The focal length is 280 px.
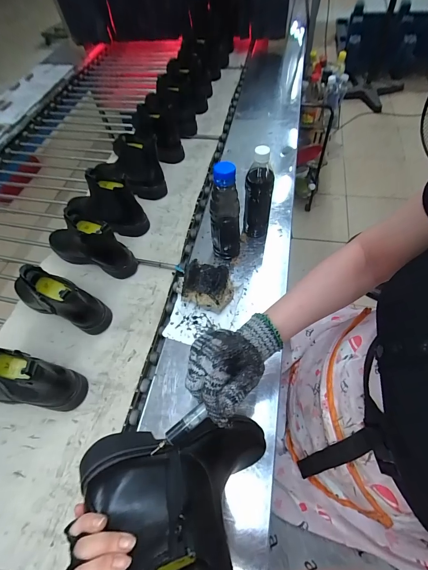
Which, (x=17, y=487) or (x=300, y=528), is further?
(x=17, y=487)

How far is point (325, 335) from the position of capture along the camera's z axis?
0.50m

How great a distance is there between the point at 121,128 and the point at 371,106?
2.11m

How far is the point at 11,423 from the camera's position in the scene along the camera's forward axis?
0.53 meters

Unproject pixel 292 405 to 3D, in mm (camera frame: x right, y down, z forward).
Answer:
(136, 210, 492)

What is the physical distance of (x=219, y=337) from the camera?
360mm

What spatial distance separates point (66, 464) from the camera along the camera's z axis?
1.590 ft

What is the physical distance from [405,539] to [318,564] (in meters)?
0.14

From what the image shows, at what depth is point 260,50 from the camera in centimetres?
132.9

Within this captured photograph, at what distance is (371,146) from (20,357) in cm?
197.9

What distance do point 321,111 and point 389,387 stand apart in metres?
1.37

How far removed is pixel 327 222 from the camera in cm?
173.0

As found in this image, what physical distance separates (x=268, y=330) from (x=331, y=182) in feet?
5.18

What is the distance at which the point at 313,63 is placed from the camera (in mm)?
1315

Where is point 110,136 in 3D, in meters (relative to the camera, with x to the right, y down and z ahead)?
(-0.386, -0.553, 1.060)

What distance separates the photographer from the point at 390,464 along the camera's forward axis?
302 millimetres

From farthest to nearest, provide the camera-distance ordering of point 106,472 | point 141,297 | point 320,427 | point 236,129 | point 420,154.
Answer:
1. point 420,154
2. point 236,129
3. point 141,297
4. point 320,427
5. point 106,472

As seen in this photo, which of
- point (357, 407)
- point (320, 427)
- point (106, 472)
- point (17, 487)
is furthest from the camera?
point (17, 487)

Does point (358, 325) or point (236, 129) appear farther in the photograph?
point (236, 129)

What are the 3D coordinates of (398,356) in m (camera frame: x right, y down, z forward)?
(0.158, 0.061, 0.243)

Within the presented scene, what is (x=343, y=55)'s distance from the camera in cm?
132.4

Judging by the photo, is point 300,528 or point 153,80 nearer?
point 300,528

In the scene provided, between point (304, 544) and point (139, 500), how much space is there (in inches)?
11.28
